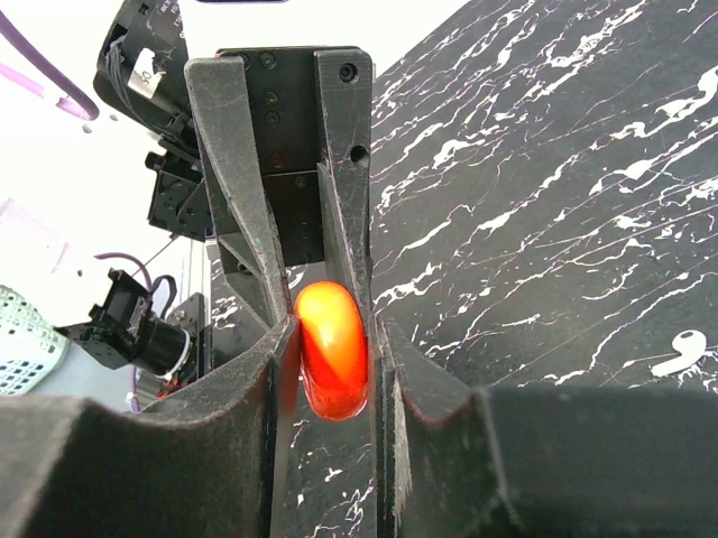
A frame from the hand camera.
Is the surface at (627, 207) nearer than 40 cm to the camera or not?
yes
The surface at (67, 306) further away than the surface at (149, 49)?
yes
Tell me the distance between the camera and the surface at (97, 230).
~74.6 cm
